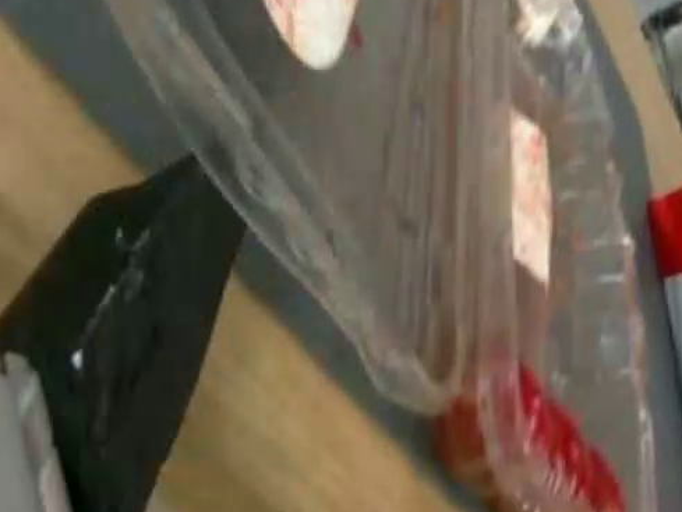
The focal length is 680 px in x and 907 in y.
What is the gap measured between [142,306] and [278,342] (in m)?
0.055

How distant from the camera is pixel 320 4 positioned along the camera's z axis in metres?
0.181

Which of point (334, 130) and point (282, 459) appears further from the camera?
point (334, 130)

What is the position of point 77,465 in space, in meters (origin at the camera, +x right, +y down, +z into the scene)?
(-0.029, 0.017, 0.084)

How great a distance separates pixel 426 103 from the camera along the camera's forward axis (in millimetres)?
218

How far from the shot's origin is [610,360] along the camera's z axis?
0.748ft

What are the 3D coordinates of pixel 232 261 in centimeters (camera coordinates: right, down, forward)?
(-1.8, 0.0, 12.0)

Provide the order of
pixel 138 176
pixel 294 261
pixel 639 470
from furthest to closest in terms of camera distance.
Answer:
pixel 639 470, pixel 294 261, pixel 138 176

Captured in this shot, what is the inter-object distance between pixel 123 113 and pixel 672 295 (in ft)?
1.400

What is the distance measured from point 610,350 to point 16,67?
7.55 inches

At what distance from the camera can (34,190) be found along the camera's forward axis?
110mm

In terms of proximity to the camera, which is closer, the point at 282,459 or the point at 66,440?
the point at 66,440

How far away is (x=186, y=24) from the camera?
0.142m

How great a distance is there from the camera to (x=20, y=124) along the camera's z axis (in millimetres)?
111

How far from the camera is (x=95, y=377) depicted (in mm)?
85

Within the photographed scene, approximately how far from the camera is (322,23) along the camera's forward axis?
180 mm

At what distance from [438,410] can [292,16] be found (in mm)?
85

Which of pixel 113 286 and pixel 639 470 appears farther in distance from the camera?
pixel 639 470

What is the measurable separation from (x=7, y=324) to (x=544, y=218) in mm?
198

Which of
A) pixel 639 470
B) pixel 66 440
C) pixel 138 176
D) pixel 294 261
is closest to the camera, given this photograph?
pixel 66 440

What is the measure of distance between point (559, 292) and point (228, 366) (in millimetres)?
145

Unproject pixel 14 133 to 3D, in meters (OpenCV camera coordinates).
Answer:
(-0.048, -0.014, 0.110)

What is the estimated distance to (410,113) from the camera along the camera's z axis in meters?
0.209
